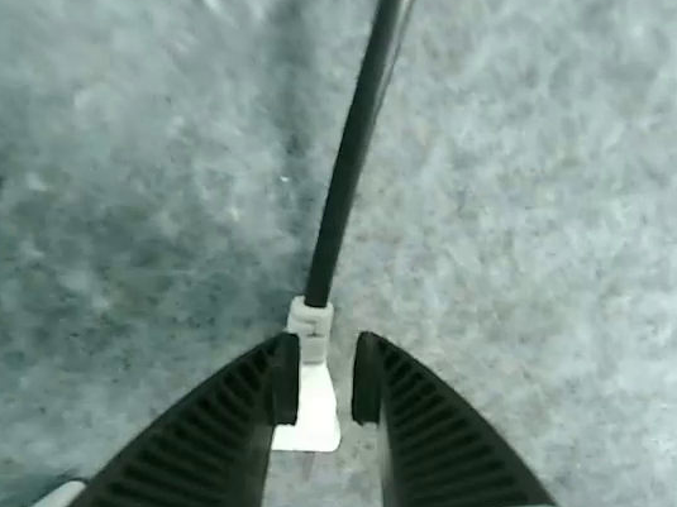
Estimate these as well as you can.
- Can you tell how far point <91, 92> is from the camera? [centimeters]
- 11.6 centimeters.
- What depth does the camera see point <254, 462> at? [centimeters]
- About 9.9 centimeters.
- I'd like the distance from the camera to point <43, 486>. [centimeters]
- Its depth is about 16.2 centimeters.
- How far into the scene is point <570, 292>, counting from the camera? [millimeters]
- Around 131 millimeters.
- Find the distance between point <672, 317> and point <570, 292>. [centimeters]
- ~2.6 centimeters
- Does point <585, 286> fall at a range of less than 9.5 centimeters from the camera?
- no
